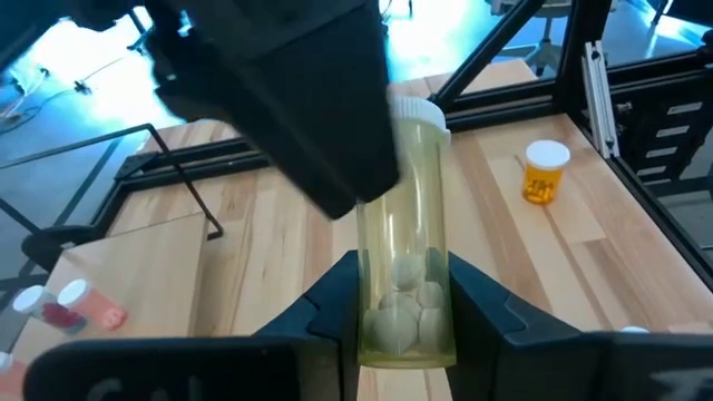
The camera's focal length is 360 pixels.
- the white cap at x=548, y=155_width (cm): 4.5
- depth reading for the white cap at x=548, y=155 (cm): 40.1
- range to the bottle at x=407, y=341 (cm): 7.3
